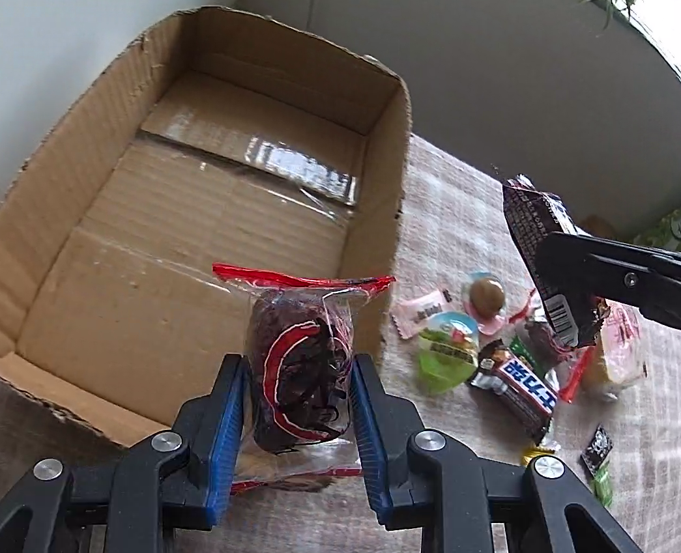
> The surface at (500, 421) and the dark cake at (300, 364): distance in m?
The distance is about 0.21 meters.
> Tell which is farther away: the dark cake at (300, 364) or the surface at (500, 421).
I'd go with the surface at (500, 421).
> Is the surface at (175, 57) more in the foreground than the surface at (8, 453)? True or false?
False.
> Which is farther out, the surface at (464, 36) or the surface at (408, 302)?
My answer is the surface at (464, 36).
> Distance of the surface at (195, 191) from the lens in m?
Around 0.23 meters.
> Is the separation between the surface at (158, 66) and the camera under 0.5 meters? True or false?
True.
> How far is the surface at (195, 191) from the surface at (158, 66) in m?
Straight line: 0.10 meters.
